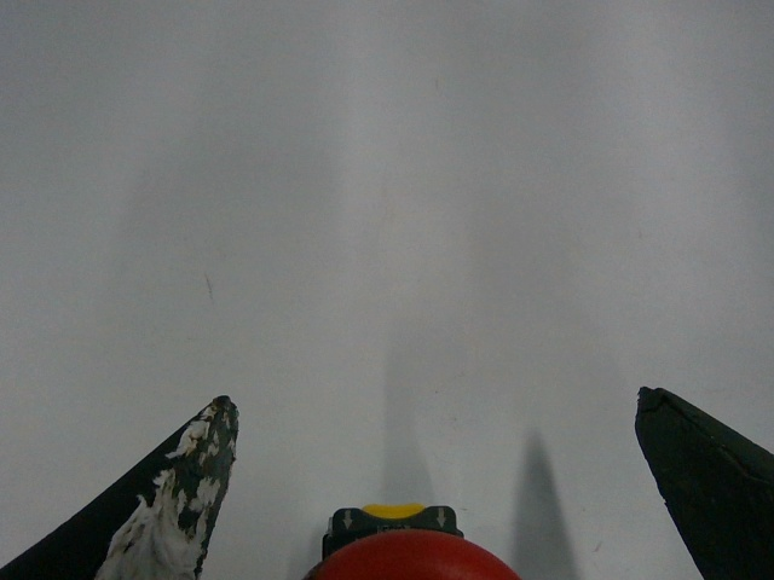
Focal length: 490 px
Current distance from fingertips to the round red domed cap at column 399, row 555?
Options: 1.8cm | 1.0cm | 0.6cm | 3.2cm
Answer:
3.2cm
